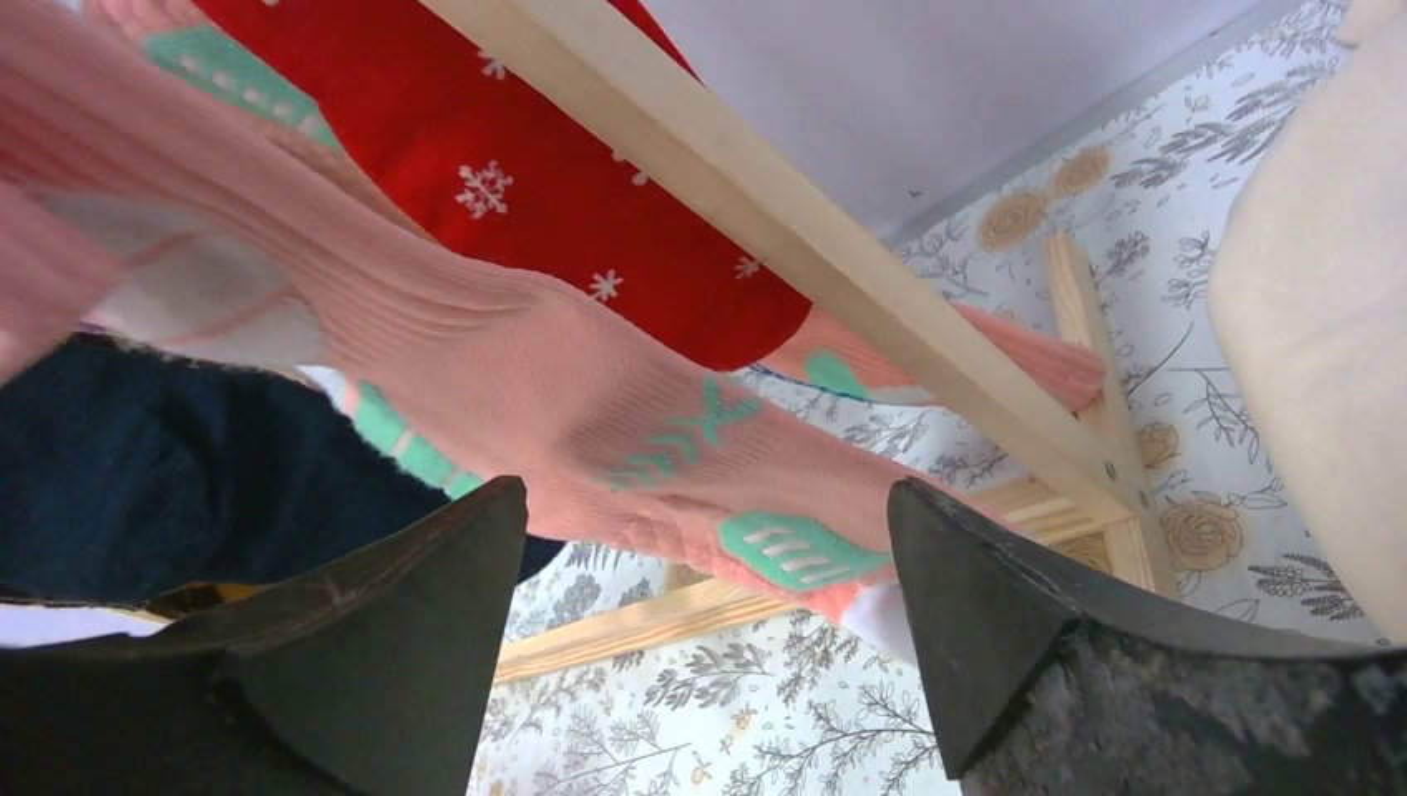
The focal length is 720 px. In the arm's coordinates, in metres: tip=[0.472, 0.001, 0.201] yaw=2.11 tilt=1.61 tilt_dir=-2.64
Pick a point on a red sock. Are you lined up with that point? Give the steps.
Red sock: pixel (500, 174)
Spot straight below the gripper: (706, 494)
Offset right in the image ≈ -0.020 m
Offset up in the image ≈ 0.087 m
Image right, in the arm's axes = (cos(yaw), sin(yaw)) = (cos(2.11), sin(2.11)) = (-0.513, 0.858)
Image up, in the arm's axes = (-sin(yaw), cos(yaw)) = (-0.858, -0.513)
Move = offset right * image right + offset up * image up = -0.020 * (-0.513, 0.858) + 0.087 * (-0.858, -0.513) = (-0.064, -0.062) m
Goal = tip + move = (0.472, 0.001) + (-0.064, -0.062) = (0.408, -0.061) m
Length of the move = sqrt((-0.064)^2 + (-0.062)^2) = 0.089 m
Lined up (within 0.02 m)? 0.089 >= 0.02, so no
